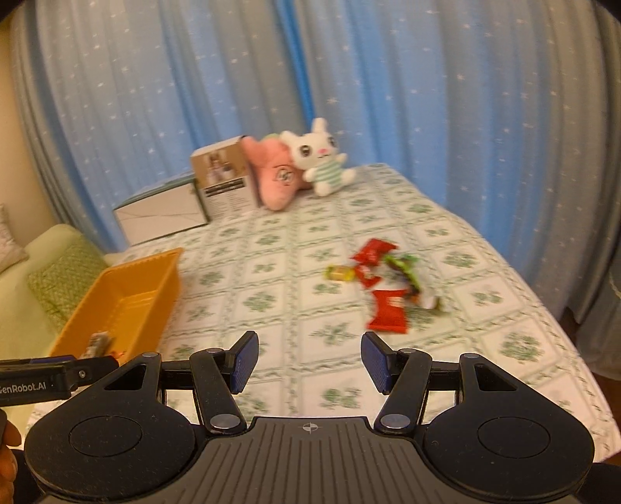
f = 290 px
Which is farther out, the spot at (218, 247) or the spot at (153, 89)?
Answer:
spot at (153, 89)
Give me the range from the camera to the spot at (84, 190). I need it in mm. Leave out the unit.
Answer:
1158
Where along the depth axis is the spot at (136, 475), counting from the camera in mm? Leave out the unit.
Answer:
36
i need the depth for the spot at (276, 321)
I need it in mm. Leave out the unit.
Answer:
381
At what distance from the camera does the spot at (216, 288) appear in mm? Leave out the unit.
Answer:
474
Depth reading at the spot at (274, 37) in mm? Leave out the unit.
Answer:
625
